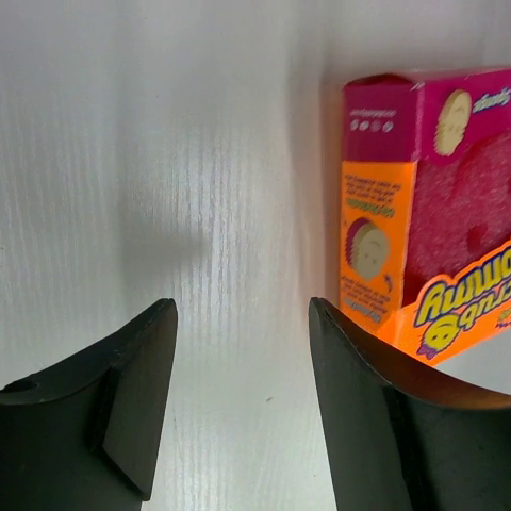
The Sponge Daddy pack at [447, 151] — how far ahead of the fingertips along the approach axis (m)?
0.053
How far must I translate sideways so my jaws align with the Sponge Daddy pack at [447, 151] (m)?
right: 0.079
